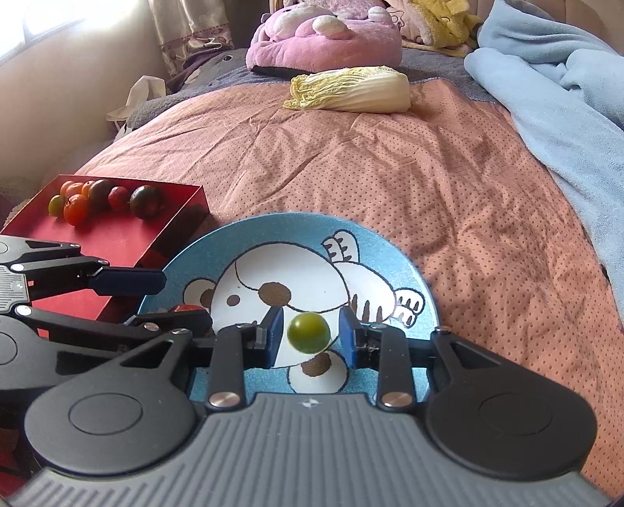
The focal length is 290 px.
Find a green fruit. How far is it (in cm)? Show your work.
Position in the image: (308, 333)
Edge pixels: (292, 344), (326, 322)
Size in the image = √((326 − 292)² + (344 − 322)²) = 40 px
Physical size ≈ 2.0 cm
Distance = focal length × physical size / size in the image = 290 × 2.0 / 40 = 14.5 cm
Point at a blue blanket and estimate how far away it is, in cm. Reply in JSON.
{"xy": [518, 66], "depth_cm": 34.2}
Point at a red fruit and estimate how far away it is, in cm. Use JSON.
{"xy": [120, 194], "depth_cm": 28.7}
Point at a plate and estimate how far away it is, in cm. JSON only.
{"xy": [300, 263], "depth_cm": 23.9}
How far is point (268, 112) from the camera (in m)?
0.44
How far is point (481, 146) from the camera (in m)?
0.33
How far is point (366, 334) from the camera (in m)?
0.10
